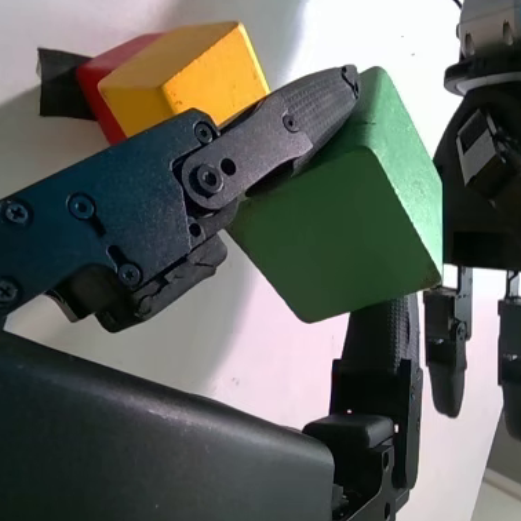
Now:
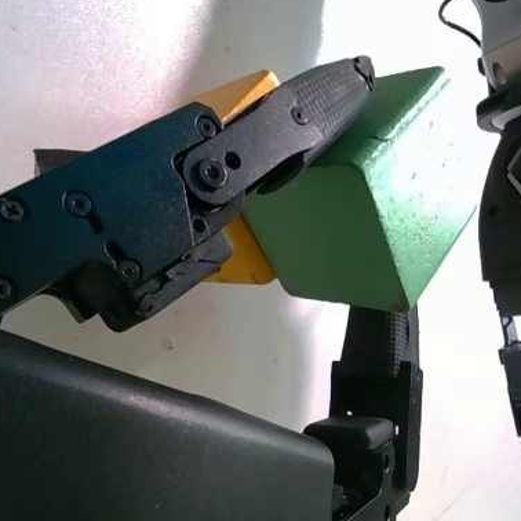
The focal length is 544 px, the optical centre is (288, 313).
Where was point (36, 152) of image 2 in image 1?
[39, 51]
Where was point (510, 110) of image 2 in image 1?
[472, 80]
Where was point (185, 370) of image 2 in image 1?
hidden
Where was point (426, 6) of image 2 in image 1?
out of view
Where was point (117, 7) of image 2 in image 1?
out of view
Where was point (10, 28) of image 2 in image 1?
out of view
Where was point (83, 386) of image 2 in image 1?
on the gripper
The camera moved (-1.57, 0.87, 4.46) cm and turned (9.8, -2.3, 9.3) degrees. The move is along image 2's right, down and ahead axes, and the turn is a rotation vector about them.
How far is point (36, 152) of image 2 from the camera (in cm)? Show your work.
In image 1: (39, 51)
Lens distortion: small
Corrected for the turn = (39, 51) rotated by (-9.8, 2.3, -9.3) degrees = (49, 199)
Shift in y = 199 − 152 = 47 px
Pixels from centre = 199 − 313 = -114 px
Depth = (focal length × move down − pixels from centre × move ahead) ÷ shift = (544 × 0.87 − (-114) × 4.46) ÷ 47 = (473.28 − (-508.44)) ÷ 47 = 981.72 ÷ 47 = 20.9 cm
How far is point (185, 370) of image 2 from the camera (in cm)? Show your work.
In image 1: hidden, so can't triangulate
Depth by eye ≈ 27.3 cm
